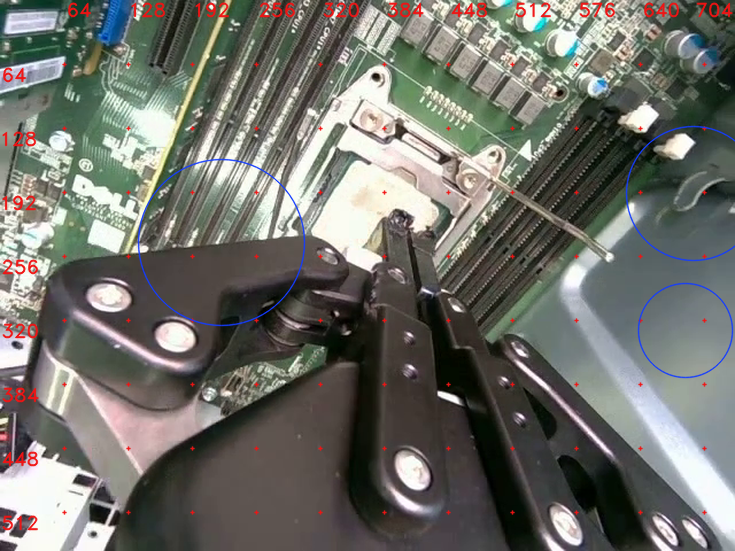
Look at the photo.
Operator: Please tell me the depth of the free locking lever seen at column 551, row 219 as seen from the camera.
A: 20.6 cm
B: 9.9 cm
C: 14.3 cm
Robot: C
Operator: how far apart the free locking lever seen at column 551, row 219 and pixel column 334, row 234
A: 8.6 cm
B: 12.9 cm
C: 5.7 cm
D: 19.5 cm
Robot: A
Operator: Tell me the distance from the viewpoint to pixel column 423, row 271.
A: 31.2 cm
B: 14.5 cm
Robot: B
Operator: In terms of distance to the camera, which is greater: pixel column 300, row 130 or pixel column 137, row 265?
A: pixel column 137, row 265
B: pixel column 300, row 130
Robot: B
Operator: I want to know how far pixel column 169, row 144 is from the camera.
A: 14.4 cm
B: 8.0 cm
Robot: A
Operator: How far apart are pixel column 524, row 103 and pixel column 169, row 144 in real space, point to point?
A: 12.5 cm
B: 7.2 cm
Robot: A
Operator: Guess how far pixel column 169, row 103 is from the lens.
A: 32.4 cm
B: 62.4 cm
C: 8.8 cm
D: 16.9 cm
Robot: D
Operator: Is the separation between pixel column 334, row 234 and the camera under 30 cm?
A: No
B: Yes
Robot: B
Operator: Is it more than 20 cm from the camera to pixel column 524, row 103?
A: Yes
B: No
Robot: B
